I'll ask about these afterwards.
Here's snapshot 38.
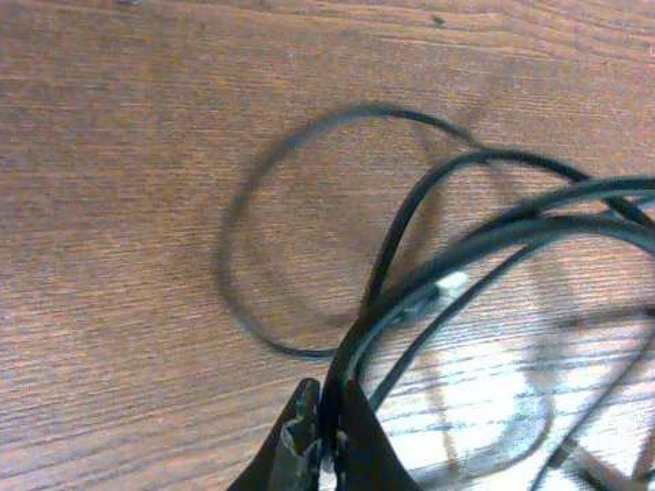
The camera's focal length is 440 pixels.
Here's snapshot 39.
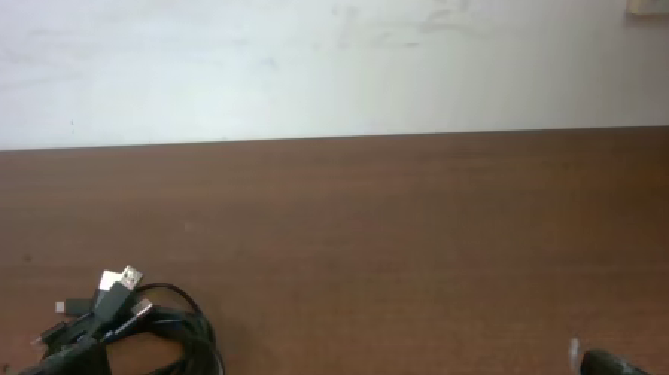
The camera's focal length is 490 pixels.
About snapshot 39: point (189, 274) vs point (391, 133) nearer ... point (189, 274)
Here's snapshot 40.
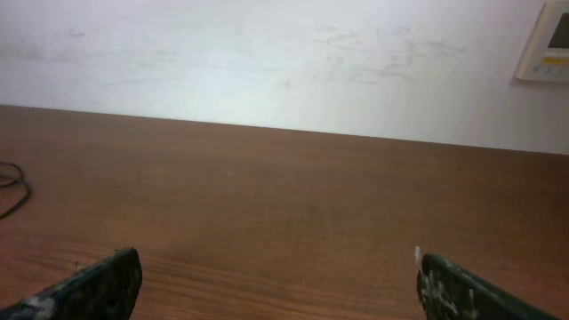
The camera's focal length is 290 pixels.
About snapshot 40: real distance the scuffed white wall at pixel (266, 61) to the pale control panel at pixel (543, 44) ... 48.8 centimeters
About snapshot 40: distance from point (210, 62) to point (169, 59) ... 8.9 centimeters
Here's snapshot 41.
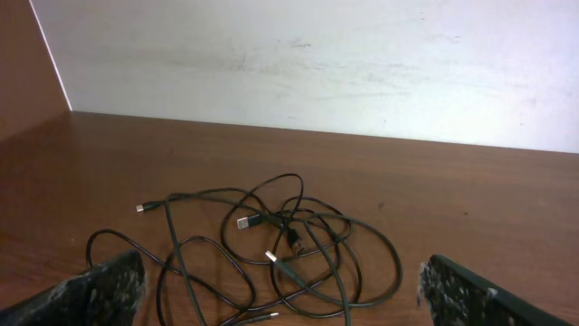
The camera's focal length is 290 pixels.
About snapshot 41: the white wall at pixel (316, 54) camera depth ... 56.0 centimeters
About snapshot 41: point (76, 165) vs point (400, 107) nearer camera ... point (76, 165)
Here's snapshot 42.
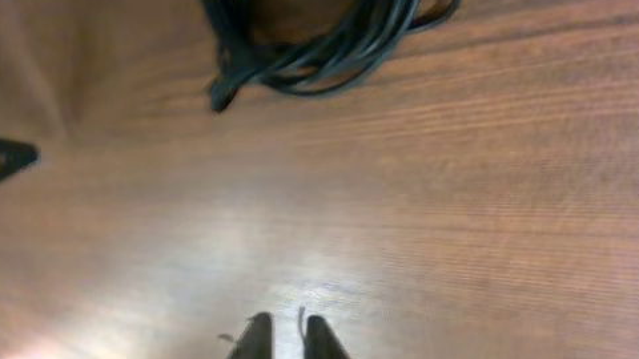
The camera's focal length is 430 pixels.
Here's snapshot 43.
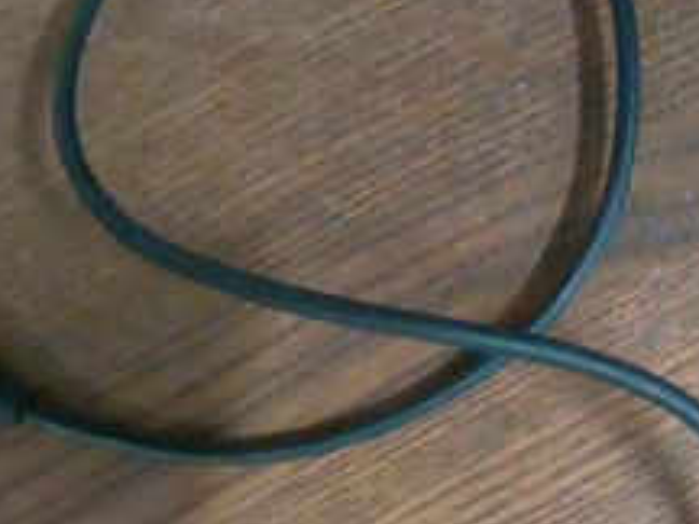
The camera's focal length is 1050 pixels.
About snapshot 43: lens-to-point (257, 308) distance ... 19.6 centimeters
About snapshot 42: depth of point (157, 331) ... 37.7 centimeters
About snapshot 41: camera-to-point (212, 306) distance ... 26.6 centimeters
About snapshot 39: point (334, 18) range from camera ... 56.5 centimeters
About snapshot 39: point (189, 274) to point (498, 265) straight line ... 25.1 centimeters
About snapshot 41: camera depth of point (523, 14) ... 49.4 centimeters
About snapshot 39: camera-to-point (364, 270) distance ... 38.9 centimeters
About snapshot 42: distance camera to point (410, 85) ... 18.2 centimeters
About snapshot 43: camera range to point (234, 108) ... 20.2 centimeters
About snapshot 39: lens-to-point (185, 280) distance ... 39.0 centimeters
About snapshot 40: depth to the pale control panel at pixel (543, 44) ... 49.0 centimeters
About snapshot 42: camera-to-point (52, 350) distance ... 56.8 centimeters
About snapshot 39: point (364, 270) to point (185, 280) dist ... 14.4 centimeters
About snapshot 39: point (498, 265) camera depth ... 38.6 centimeters
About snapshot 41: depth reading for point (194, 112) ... 64.4 centimeters
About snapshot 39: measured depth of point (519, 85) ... 59.8 centimeters
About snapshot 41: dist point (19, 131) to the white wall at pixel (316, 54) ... 59.4 centimeters
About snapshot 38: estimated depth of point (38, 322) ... 13.8 centimeters
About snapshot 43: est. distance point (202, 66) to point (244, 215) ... 3.0 centimeters
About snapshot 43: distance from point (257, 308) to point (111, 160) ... 4.0 centimeters
